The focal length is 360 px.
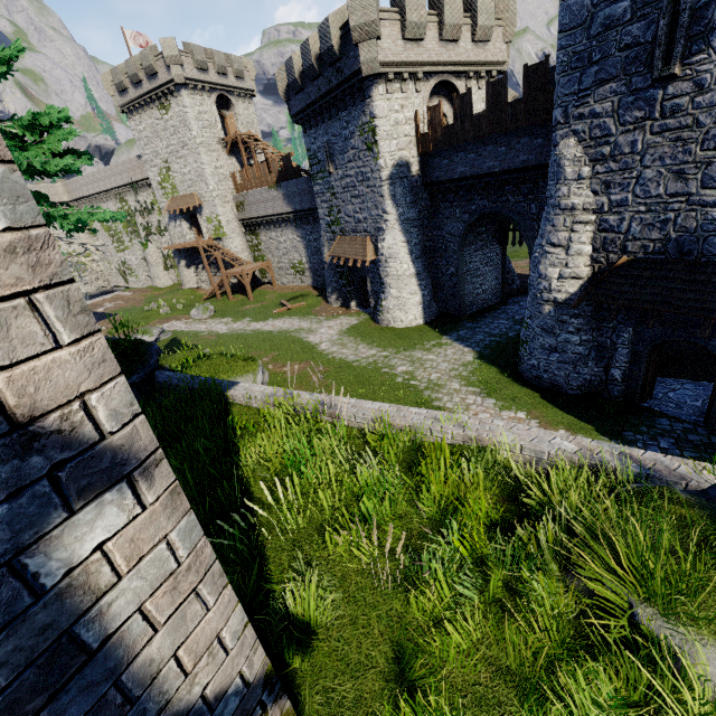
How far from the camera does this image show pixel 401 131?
20.4 meters

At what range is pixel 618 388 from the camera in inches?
528

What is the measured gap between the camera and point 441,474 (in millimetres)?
4613

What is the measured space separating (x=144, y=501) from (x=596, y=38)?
15.7m

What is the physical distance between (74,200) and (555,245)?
68.2 m

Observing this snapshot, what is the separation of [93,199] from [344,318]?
161 feet

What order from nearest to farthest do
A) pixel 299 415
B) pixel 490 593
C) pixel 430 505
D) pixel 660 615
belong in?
pixel 660 615, pixel 490 593, pixel 430 505, pixel 299 415

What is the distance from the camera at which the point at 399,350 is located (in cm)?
2077

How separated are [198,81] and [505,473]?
4515 cm

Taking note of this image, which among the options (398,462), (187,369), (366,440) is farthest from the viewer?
(187,369)

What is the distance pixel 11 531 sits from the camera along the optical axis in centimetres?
114

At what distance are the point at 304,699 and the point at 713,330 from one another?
549 inches

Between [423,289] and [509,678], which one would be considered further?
[423,289]

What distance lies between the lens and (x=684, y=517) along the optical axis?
11.3ft

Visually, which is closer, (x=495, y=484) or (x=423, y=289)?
(x=495, y=484)

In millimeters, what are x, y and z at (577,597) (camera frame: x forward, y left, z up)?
(3322, -2040, -2227)

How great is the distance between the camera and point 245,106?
4066 centimetres

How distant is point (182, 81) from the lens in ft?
110

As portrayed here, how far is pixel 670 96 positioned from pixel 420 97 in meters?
14.2

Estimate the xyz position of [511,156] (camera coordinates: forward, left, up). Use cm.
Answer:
(1680, -722, 947)

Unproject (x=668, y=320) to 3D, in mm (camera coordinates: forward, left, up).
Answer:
(11523, -9993, 1206)

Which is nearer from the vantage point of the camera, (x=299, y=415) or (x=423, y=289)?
(x=299, y=415)

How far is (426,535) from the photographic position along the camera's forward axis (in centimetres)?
420
